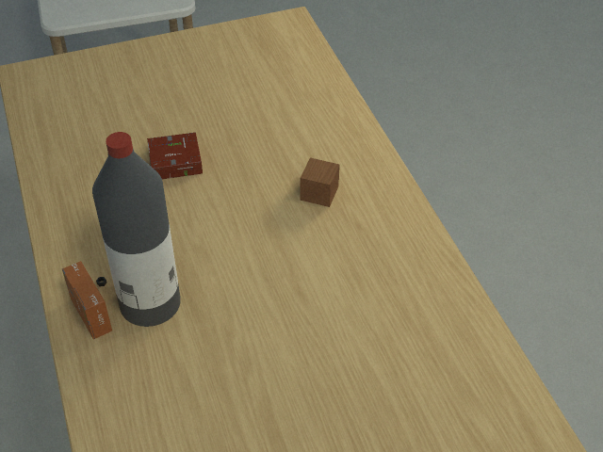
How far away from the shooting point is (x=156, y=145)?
1.473 m

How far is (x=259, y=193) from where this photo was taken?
1.436 m

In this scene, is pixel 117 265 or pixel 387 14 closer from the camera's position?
pixel 117 265

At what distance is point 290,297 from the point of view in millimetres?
1291

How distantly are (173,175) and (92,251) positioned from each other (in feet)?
0.640

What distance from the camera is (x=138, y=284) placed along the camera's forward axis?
1.185 metres

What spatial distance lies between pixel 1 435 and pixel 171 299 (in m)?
1.104

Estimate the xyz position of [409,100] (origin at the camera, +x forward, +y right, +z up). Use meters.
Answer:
(2.993, 0.364, 0.424)

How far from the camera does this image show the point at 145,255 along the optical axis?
45.17 inches

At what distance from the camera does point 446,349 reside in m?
1.228

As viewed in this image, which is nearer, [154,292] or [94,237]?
[154,292]

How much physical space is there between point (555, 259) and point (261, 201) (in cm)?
134.5

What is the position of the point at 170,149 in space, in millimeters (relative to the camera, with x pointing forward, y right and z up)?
(1467, -217, 127)

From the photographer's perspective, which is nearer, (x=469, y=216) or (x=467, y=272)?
(x=467, y=272)

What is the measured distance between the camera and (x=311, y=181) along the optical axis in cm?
138.7

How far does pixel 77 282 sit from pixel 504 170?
1.820 meters

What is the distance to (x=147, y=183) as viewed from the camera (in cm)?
108.8
